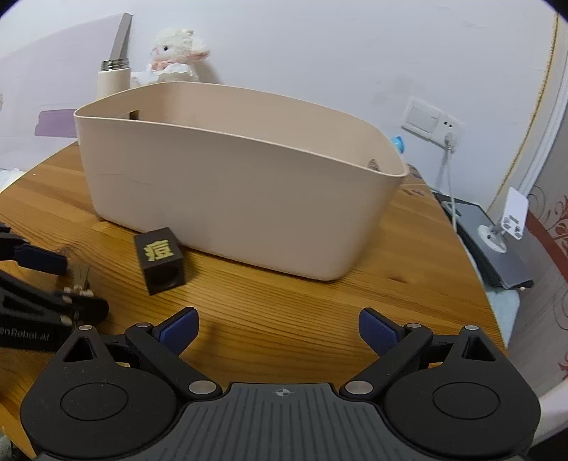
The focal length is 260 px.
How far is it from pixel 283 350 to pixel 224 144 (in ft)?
0.46

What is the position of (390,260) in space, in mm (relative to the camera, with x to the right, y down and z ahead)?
(119, 14, 284)

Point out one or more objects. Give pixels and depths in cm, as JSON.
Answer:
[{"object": "card stand", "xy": [511, 216], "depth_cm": 42.3}, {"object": "wall socket", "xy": [431, 122], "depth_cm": 53.9}]

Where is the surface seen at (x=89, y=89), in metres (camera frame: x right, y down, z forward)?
(-0.534, -0.433, 0.473)

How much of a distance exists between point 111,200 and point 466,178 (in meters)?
0.81

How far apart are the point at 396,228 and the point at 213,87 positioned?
1.029 ft

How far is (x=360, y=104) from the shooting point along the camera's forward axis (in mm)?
552

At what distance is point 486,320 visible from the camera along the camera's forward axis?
243 millimetres

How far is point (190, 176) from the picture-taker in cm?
16.5

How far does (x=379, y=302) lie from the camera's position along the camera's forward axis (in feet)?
0.76

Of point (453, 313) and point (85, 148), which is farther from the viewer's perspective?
point (453, 313)

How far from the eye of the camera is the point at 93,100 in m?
0.49

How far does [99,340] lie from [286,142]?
1.038 feet

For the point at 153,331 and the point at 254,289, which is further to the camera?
the point at 254,289

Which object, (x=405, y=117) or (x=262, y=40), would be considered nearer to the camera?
(x=262, y=40)

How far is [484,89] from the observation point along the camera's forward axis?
0.44m

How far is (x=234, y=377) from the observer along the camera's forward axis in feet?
0.50

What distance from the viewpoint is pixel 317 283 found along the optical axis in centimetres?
23.3
